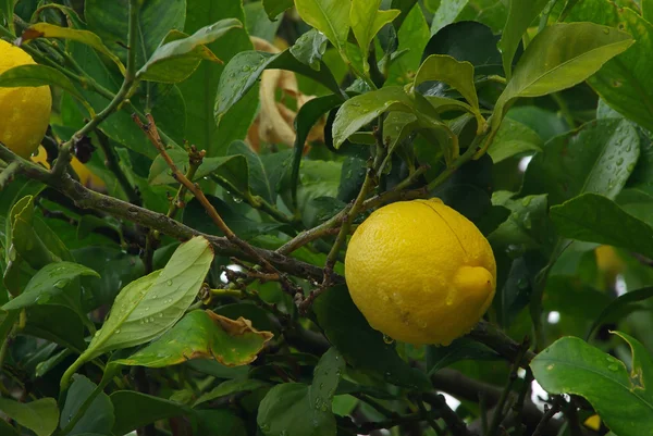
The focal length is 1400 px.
- the leaf with water droplet located at (137, 300) depth estimate: 63.3 centimetres
- the twig located at (206, 201) depth from viewpoint: 67.1 centimetres
- camera range to the green leaf located at (202, 343): 62.8 centimetres
- range to the ripe lemon located at (420, 272): 62.8 centimetres
- 3D dist the twig located at (206, 201) to the ripe lemon located at (420, 272): 11.3 centimetres
- est. distance the leaf with water droplet located at (137, 300) to the green leaf located at (202, 343): 3.6 centimetres
- Distance (the point at (182, 279), the point at (640, 145)): 29.8 centimetres
- the point at (196, 321) depth estimate: 64.5 centimetres
